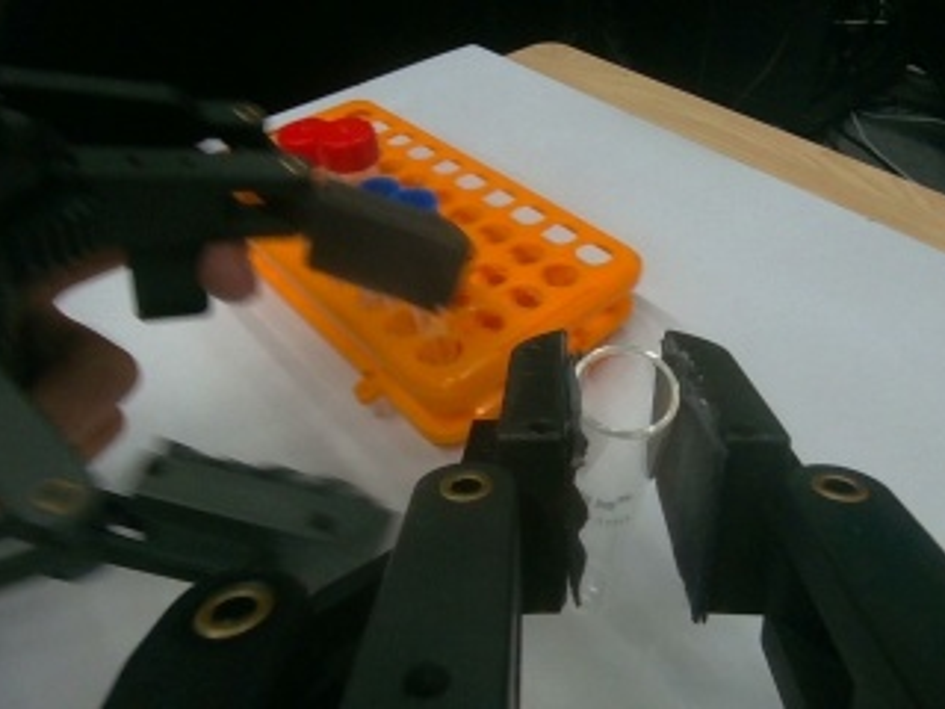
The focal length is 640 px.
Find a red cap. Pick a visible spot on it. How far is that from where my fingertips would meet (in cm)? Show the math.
Where the fingertips would meet: pixel (601, 391), depth ≈ 11.2 cm
Red cap: pixel (349, 140), depth ≈ 21.7 cm
Ahead = object depth - fingertip depth = 21.7 - 11.2 = 10.5 cm
Right of the fingertips ≈ -7.7 cm
Down from the fingertips ≈ -7.9 cm
Distance = √(ahead² + right² + down²) = √(10.5² + (-7.7)² + (-7.9)²) = 15.2 cm
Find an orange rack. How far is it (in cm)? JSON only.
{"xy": [550, 273], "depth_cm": 29.5}
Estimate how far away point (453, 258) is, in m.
0.163
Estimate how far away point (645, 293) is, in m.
0.351
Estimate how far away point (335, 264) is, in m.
0.164
